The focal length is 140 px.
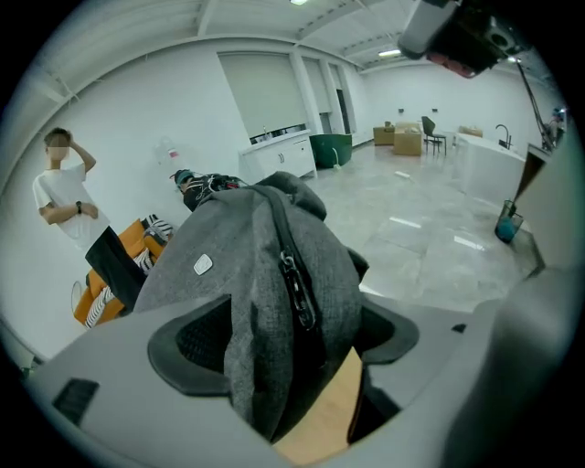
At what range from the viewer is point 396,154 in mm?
2151

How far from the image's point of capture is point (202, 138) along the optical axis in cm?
132.3

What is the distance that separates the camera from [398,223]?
894 millimetres

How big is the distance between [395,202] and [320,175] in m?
1.276

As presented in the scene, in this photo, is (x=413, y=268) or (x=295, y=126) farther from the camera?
(x=295, y=126)

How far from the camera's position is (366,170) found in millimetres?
1833

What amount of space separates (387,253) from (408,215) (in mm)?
478

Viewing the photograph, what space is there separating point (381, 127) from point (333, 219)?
3.598m

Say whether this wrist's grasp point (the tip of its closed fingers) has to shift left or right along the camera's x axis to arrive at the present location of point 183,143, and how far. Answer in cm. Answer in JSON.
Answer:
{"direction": "left", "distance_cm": 128.1}

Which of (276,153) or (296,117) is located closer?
(276,153)

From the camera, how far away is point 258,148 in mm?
1406

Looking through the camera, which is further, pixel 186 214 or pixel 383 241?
pixel 186 214

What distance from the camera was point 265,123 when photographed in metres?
1.829

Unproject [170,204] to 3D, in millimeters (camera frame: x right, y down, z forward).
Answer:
(-1457, -328, 1324)

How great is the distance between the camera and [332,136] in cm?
179.4

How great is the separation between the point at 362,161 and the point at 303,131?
1.249 metres

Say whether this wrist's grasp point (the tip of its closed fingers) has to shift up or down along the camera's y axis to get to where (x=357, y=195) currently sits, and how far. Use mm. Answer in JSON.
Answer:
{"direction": "up", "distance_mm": 441}

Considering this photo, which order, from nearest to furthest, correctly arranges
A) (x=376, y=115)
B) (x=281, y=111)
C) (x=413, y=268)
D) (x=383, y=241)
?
(x=413, y=268)
(x=383, y=241)
(x=281, y=111)
(x=376, y=115)

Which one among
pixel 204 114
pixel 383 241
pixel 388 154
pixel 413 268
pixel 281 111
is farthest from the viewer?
pixel 388 154

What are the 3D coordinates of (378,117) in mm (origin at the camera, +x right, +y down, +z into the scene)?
(2898, -3824, 3366)

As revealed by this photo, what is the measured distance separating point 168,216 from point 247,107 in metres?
1.848

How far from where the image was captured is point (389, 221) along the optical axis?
3.068ft

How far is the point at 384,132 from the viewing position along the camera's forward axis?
107.19 inches

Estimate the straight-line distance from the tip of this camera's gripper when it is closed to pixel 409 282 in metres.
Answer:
0.779

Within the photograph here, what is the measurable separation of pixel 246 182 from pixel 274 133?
1024 millimetres

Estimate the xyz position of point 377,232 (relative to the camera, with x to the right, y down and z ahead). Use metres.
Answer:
(0.607, 0.007, 0.898)

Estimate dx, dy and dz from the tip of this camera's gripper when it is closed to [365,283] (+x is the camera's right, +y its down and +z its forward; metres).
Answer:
(0.386, 0.229, 0.558)
